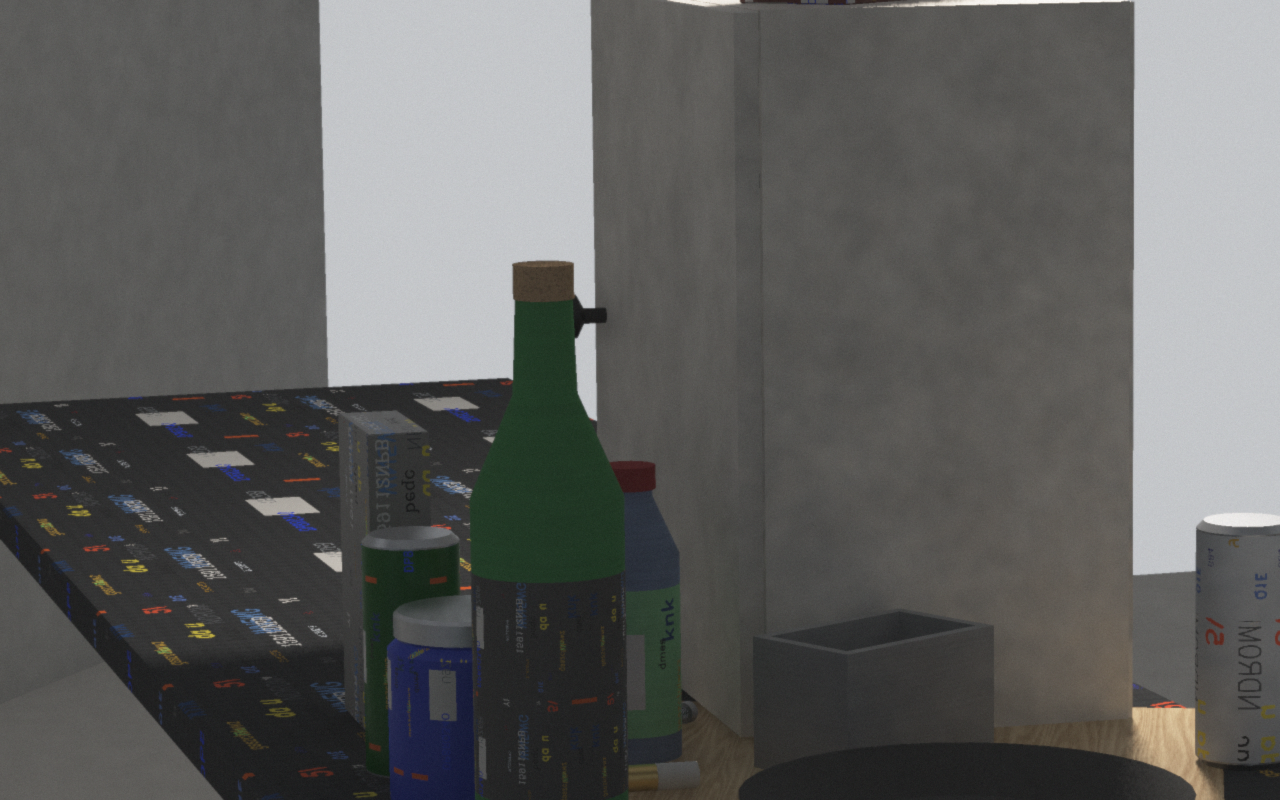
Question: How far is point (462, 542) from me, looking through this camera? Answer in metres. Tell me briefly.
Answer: Estimated at 3.02 m.

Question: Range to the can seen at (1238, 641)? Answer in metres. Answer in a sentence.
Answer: It's about 2.25 m away.

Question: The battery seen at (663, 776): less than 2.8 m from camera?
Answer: yes

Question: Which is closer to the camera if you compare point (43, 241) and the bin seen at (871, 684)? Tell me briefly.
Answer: The bin seen at (871, 684), by the look of it.

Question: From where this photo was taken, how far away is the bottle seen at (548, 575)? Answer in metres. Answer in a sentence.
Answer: Its depth is about 2.02 m.

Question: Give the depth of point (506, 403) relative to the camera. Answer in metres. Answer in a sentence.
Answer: The camera is 3.74 m from point (506, 403).

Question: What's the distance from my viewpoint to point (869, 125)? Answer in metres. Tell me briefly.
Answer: Maybe 2.32 m.

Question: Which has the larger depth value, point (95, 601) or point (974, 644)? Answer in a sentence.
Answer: I'd go with point (95, 601).

